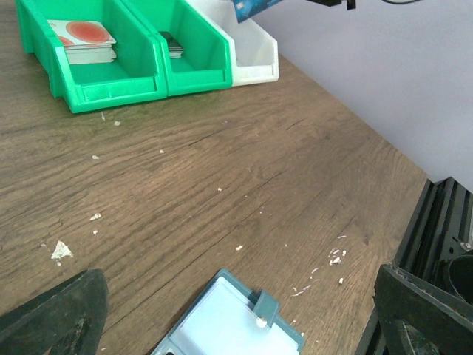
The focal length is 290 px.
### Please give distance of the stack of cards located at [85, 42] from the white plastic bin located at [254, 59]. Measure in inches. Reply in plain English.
Somewhere around 11.7 in.

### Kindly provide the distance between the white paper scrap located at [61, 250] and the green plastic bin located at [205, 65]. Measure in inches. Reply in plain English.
Best guess: 14.1 in.

